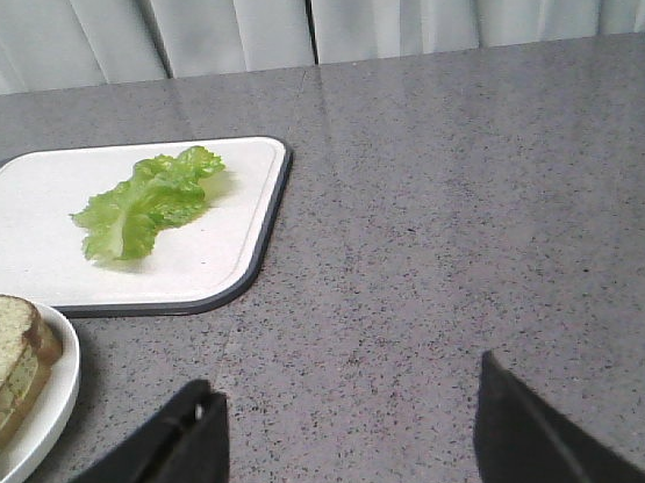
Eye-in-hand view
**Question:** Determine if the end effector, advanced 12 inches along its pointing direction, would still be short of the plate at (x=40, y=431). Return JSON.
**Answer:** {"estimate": false}

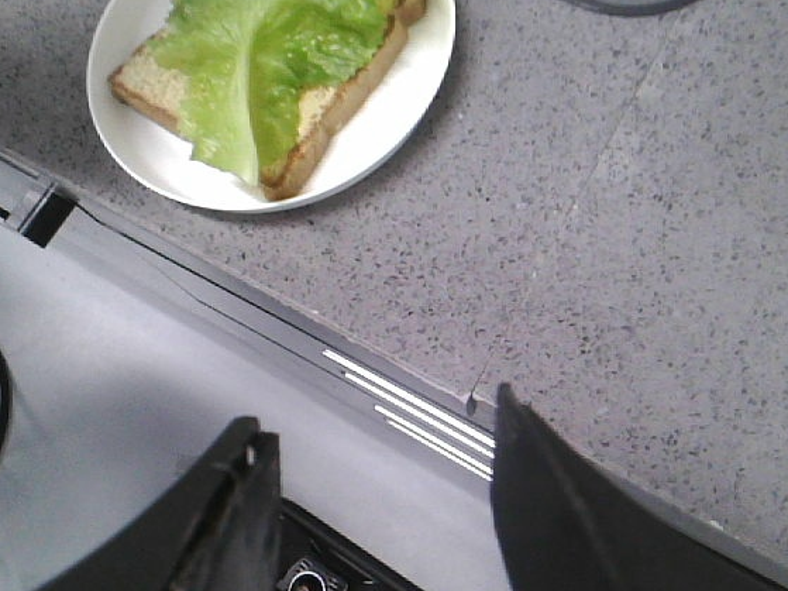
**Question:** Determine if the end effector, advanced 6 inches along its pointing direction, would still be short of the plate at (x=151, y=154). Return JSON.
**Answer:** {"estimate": true}

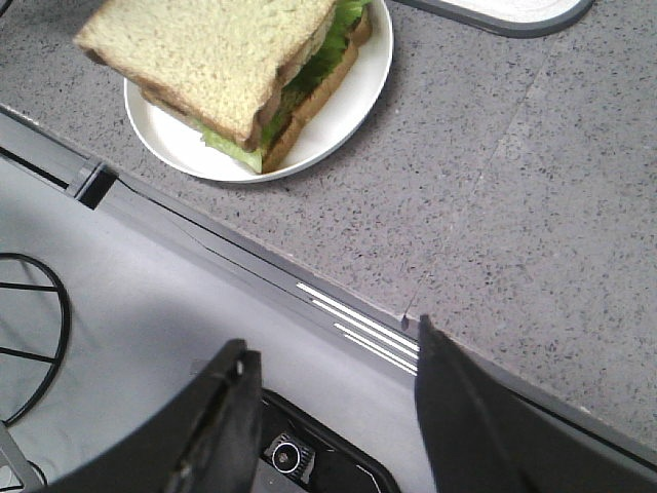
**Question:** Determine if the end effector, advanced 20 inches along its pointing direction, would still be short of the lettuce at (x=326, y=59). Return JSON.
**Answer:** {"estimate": false}

